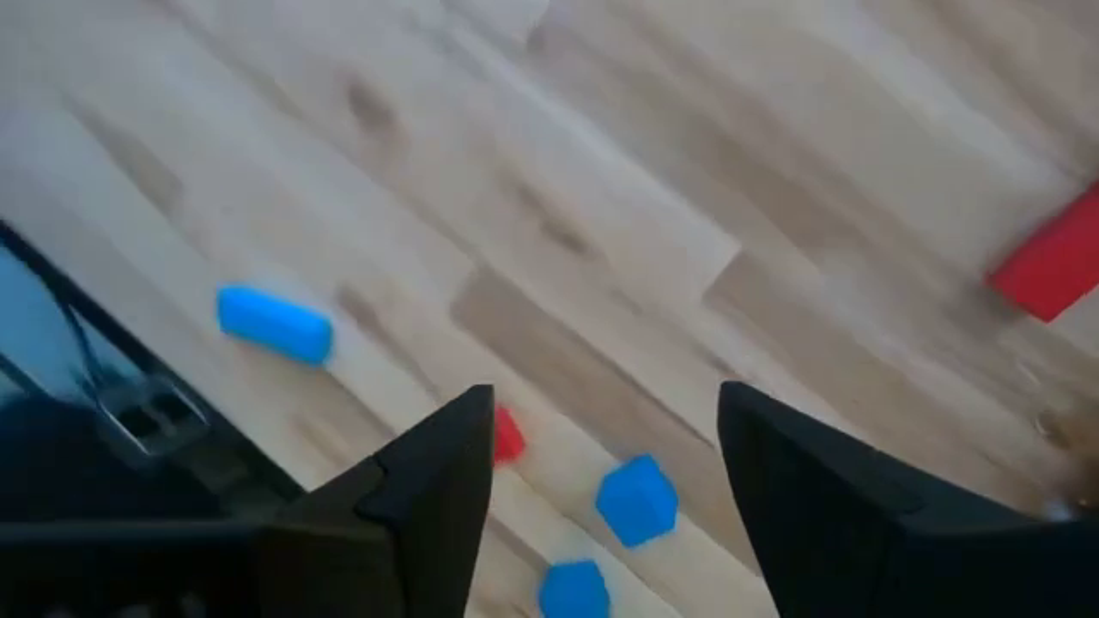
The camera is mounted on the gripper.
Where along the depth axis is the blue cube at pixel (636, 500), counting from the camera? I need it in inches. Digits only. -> 11.1
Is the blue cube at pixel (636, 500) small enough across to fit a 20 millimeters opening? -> no
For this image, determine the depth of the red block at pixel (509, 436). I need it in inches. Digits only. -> 12.5
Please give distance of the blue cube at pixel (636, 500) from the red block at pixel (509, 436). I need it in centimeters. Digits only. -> 8.1
